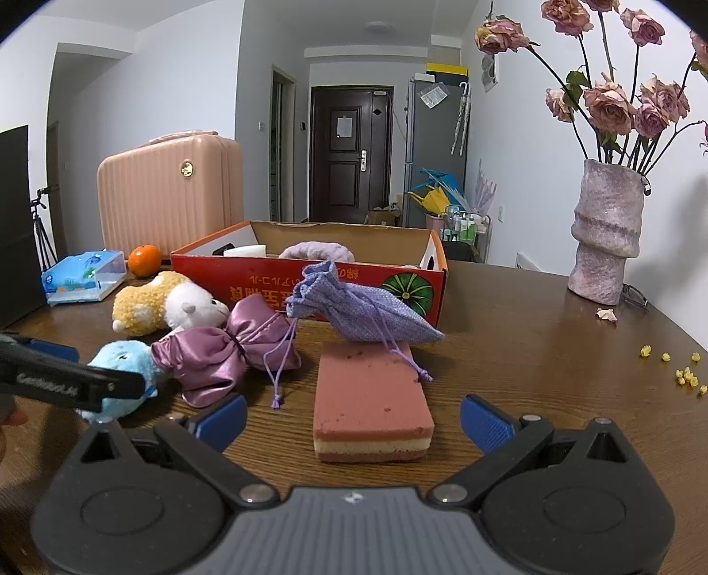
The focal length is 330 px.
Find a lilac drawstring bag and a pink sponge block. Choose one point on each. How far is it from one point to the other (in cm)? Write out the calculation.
Lilac drawstring bag: at (359, 312), depth ≈ 23.6 cm
Pink sponge block: at (372, 414), depth ≈ 19.1 cm
Offset across the image ≈ 6.2 cm
Depth offset = 23.6 - 19.1 = 4.5 cm
Straight-line distance = √(offset across the image² + depth offset²) = √(6.2² + 4.5²) = 7.7 cm
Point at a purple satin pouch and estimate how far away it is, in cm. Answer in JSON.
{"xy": [207, 360], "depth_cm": 22.1}
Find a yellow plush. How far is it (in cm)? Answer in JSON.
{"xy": [138, 308], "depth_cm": 29.4}
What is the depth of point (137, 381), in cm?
18.7
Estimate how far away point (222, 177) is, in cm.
51.6
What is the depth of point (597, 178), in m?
0.390
